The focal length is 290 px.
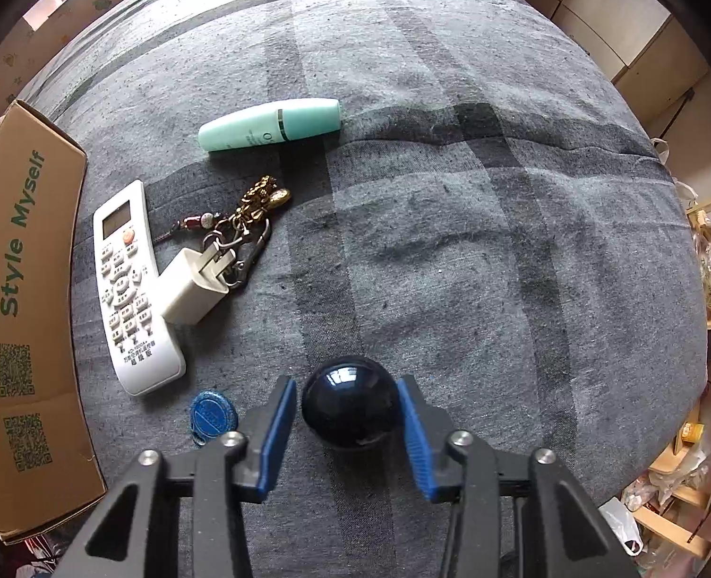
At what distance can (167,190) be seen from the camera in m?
0.15

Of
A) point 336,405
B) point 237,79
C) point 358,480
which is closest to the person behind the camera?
point 336,405

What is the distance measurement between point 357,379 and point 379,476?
0.200 ft

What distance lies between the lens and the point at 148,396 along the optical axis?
5.05 inches

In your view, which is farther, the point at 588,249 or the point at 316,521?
the point at 588,249

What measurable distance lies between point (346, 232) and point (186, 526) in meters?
0.20

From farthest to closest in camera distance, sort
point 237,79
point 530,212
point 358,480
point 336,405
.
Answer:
point 237,79, point 530,212, point 358,480, point 336,405

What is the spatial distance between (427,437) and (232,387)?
9.9cm

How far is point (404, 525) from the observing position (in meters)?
0.11

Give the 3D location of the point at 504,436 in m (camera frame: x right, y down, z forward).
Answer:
(0.076, 0.073, 0.119)

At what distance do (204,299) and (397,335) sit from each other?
0.307ft

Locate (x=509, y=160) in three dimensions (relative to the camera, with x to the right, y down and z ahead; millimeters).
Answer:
(93, -79, 147)

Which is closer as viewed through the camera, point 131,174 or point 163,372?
point 163,372

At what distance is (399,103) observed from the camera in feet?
0.51

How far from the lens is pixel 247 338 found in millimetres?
135

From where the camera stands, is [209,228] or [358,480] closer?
[358,480]

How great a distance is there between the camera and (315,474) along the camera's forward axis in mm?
120

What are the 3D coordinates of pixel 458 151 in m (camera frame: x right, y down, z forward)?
(0.060, -0.081, 0.150)

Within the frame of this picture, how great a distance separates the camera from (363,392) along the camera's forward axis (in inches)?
3.89

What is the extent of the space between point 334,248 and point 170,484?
0.12 m

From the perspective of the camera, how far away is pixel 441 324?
0.429 feet

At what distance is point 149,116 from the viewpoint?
0.17 meters

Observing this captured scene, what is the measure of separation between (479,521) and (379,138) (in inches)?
6.83
